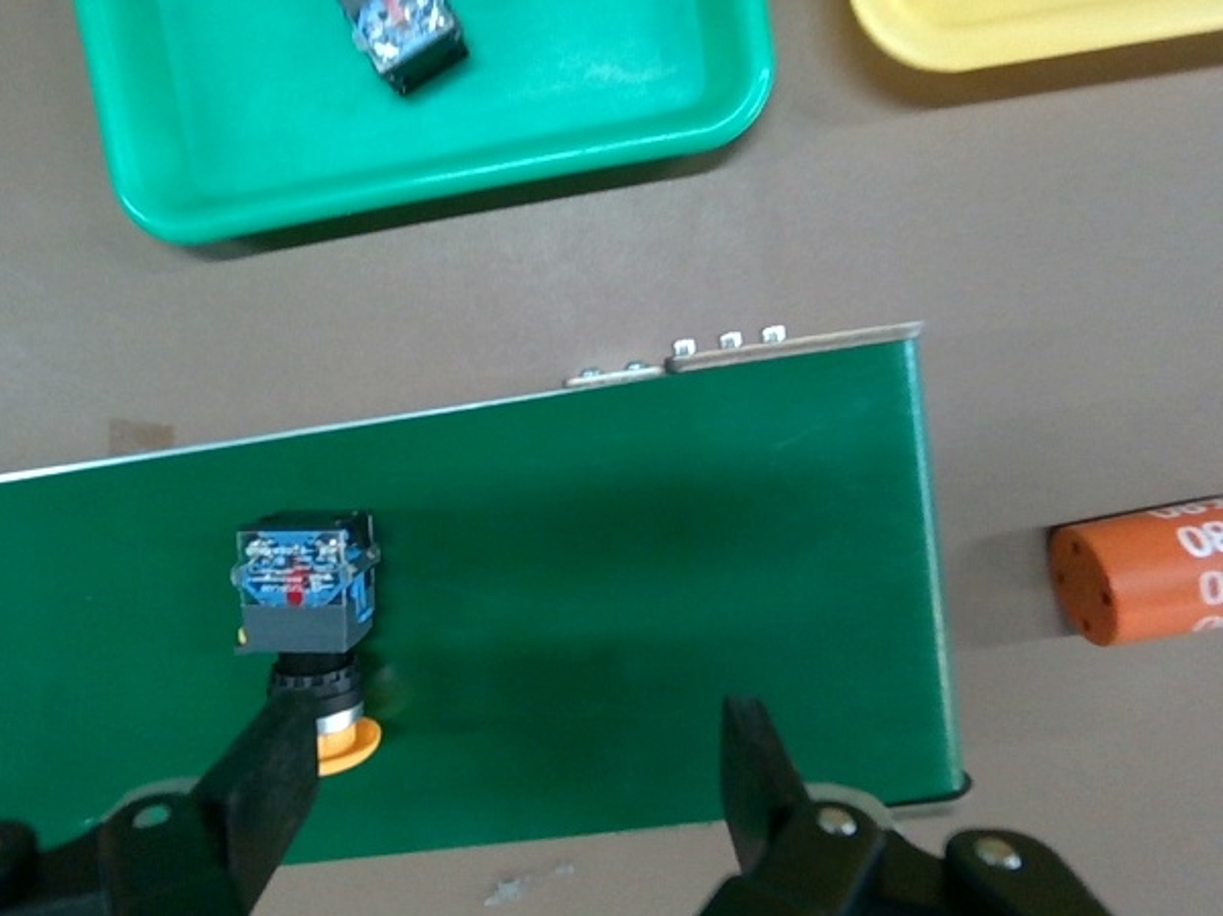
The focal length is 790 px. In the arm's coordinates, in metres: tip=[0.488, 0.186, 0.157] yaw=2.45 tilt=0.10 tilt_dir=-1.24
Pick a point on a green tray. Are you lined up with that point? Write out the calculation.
Green tray: pixel (249, 119)
Spot straight below the gripper: (564, 602)
Error right in the picture ≈ -0.131 m
Error up in the picture ≈ 0.181 m
Picture right, in the arm's axes = (cos(yaw), sin(yaw)) = (cos(2.45), sin(2.45)) = (-0.770, 0.638)
Picture up, in the arm's axes = (-sin(yaw), cos(yaw)) = (-0.638, -0.770)
Move = error right × picture right + error up × picture up = -0.131 × (-0.770, 0.638) + 0.181 × (-0.638, -0.770) = (-0.015, -0.223) m
New position = tip + move = (0.488, 0.186) + (-0.015, -0.223) = (0.473, -0.037) m
Distance to move = √((-0.015)² + (-0.223)²) = 0.224 m
Lined up (within 0.02 m)? 0.224 ≥ 0.02, so no
